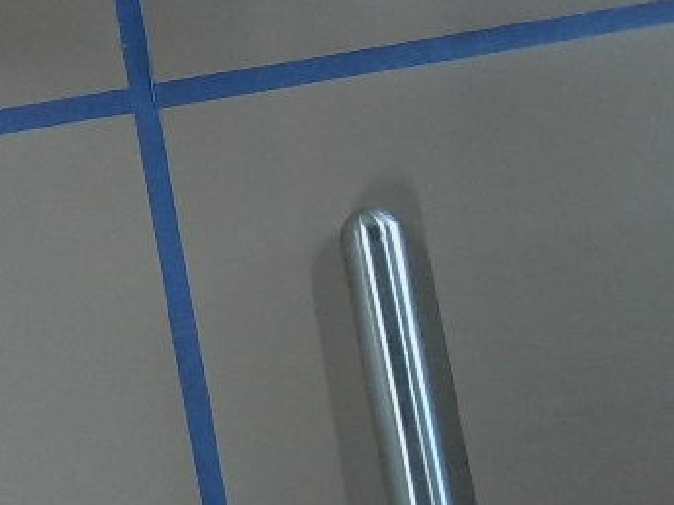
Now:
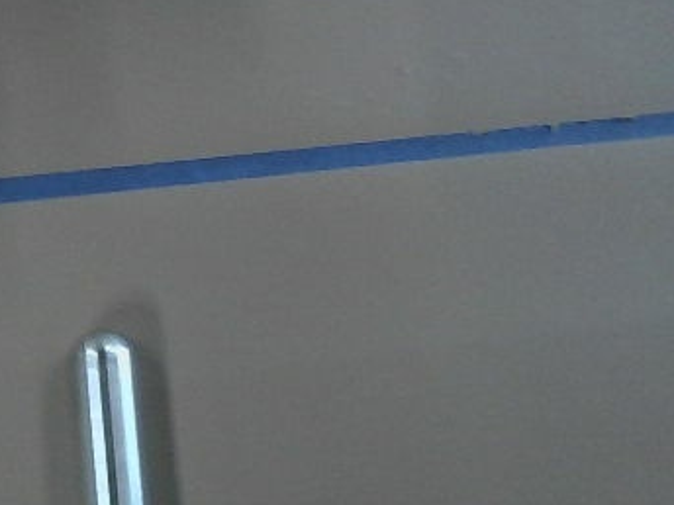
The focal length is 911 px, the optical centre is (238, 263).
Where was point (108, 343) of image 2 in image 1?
[380, 218]
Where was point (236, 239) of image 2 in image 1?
[485, 113]
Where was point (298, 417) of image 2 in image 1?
[556, 284]
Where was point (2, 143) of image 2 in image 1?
[255, 33]
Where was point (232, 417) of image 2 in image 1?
[492, 287]
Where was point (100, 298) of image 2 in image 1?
[359, 179]
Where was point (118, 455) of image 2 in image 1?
[395, 325]
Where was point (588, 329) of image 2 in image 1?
out of view
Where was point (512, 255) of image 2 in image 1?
out of view
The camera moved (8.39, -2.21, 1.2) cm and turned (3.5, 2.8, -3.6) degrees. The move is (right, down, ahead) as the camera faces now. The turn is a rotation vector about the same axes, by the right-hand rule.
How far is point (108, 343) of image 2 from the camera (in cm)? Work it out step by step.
In image 1: (380, 218)
Lens distortion: small
Without the rotation = (380, 218) rotated by (-3.5, -2.8, 3.6) degrees = (335, 281)
Parallax in x = 335 - 108 = 227 px
Pixels from centre = 335 - 238 = 97 px
Depth = (focal length * move right - pixels from centre * move ahead) / parallax = (911 * 8.39 - 97 * 1.2) / 227 = (7643.29 - 116.4) / 227 = 7526.89 / 227 = 33.2 cm
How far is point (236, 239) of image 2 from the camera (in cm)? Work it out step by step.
In image 1: (485, 113)
Lens distortion: small
Without the rotation = (485, 113) rotated by (-3.5, -2.8, 3.6) degrees = (443, 185)
Parallax in x = 443 - 236 = 207 px
Pixels from centre = 443 - 238 = 205 px
Depth = (focal length * move right - pixels from centre * move ahead) / parallax = (911 * 8.39 - 205 * 1.2) / 207 = (7643.29 - 246) / 207 = 7397.29 / 207 = 35.7 cm
